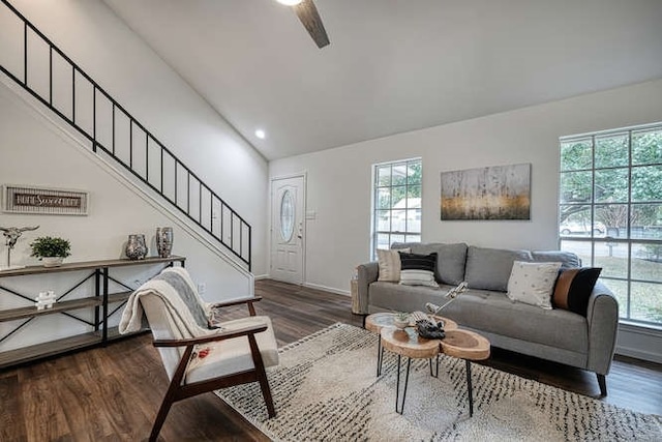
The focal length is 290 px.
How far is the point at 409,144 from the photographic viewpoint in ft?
14.0

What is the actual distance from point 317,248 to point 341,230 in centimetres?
69

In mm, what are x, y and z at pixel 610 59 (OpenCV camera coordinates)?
(2536, -1463, 2617)

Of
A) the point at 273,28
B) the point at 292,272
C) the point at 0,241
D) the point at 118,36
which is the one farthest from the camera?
the point at 292,272

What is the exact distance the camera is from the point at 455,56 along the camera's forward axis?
3025mm

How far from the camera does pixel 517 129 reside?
3.36 meters

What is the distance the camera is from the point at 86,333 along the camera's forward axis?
3037mm

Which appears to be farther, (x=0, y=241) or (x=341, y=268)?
(x=341, y=268)

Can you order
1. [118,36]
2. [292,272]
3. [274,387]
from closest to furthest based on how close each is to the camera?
[274,387]
[118,36]
[292,272]

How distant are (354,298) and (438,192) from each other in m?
1.84

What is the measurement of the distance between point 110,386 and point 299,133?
164 inches

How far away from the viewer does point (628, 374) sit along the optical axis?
7.91 feet

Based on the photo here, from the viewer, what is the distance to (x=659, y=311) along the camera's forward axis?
8.89ft

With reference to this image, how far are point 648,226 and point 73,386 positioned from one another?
5.18m

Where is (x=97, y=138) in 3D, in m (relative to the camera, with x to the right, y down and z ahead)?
(-3.20, -1.14, 3.97)

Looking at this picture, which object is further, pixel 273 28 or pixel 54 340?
pixel 273 28

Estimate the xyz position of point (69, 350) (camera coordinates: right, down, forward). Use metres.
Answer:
(-2.45, 1.21, 2.71)

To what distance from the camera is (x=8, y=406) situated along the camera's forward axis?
1939mm

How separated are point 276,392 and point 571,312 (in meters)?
2.45

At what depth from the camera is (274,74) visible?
13.4 ft

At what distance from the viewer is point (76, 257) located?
3068mm

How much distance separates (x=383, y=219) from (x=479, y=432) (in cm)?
318

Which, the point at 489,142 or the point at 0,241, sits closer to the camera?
the point at 0,241
